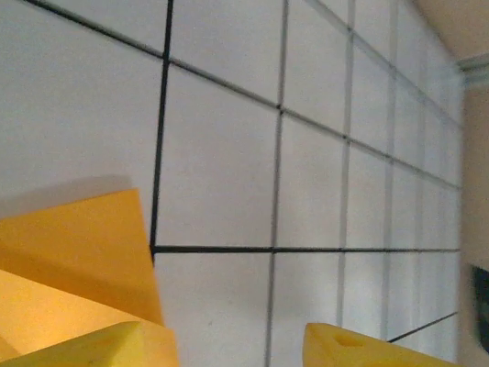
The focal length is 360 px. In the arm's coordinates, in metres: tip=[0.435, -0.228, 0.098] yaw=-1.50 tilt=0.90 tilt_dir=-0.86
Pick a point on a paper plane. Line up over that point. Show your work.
Paper plane: pixel (46, 279)
Going straight down, the gripper lands at: (76, 290)
Gap right in the image ≈ -0.013 m
Gap up in the image ≈ 0.006 m
Image right, in the arm's axes = (cos(yaw), sin(yaw)) = (cos(-1.50), sin(-1.50)) = (0.071, -0.997)
Image up, in the arm's axes = (-sin(yaw), cos(yaw)) = (0.997, 0.071)
Move = gap right × image right + gap up × image up = -0.013 × (0.071, -0.997) + 0.006 × (0.997, 0.071) = (0.005, 0.013) m
Target = tip + move = (0.435, -0.228) + (0.005, 0.013) = (0.440, -0.215) m
Length of the move = √(0.005² + 0.013²) = 0.014 m
Lined up before moving (within 0.02 m)? 0.014 < 0.02, so yes
